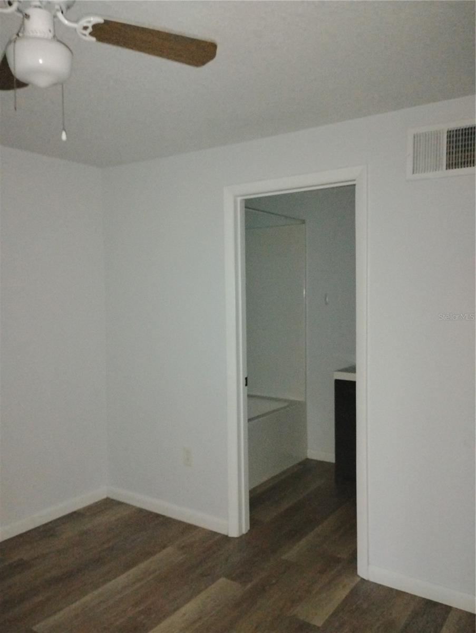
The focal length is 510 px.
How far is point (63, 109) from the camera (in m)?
1.423
